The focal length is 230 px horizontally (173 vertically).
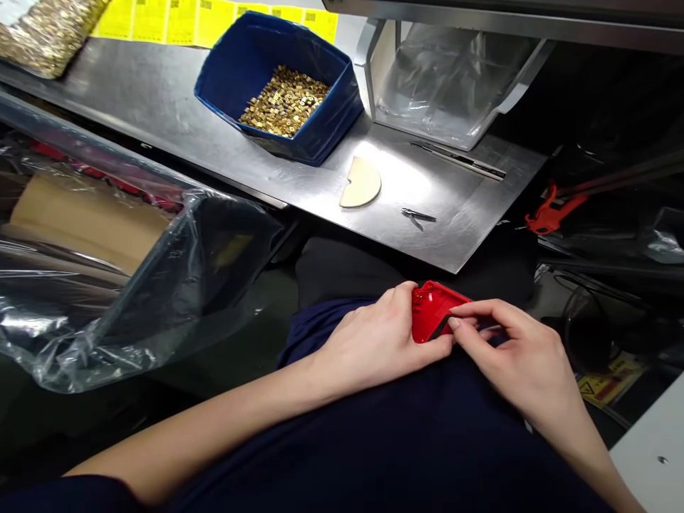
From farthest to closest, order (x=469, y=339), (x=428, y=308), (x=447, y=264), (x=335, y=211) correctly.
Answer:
(x=335, y=211), (x=447, y=264), (x=428, y=308), (x=469, y=339)

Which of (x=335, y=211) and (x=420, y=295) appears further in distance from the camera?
(x=335, y=211)

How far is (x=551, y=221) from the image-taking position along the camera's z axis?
0.351m

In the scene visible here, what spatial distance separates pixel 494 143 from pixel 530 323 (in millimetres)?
354

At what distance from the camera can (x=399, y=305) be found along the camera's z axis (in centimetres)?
22.9

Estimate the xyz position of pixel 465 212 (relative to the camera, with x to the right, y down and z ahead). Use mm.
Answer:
(197, -93, 329)

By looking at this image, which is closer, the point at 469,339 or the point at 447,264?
the point at 469,339

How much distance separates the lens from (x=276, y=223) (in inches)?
18.08

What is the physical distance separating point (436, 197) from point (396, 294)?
223 mm

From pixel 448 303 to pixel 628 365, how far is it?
138.0 centimetres

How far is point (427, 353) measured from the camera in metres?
0.202

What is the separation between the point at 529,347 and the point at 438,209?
0.273 meters

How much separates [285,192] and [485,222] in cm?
33.0

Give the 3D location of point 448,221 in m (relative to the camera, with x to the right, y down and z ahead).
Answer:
(0.171, -0.075, 0.337)

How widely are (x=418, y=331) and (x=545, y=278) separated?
89.4 cm

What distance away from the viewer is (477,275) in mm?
388

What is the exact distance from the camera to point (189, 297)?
1.176 feet

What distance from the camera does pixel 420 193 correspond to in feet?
1.138

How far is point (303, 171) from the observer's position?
384 millimetres

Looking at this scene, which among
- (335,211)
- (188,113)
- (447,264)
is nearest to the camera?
(447,264)

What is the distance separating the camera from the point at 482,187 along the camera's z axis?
319 mm

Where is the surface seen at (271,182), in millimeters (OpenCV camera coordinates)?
(-108, -158, 400)

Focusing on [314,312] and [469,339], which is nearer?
[469,339]
